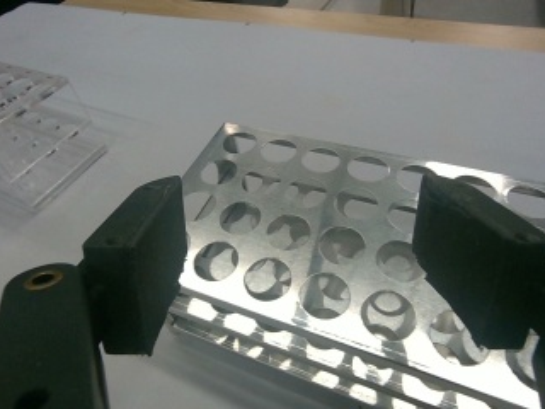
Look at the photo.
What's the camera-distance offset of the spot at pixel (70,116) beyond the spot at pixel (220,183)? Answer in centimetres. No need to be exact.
About 12cm
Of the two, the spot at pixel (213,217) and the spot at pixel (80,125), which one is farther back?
The spot at pixel (80,125)
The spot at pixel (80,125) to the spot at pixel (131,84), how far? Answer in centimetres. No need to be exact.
About 12cm
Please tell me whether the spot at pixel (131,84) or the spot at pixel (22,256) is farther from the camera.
The spot at pixel (131,84)
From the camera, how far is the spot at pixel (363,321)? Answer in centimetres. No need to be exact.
About 13cm
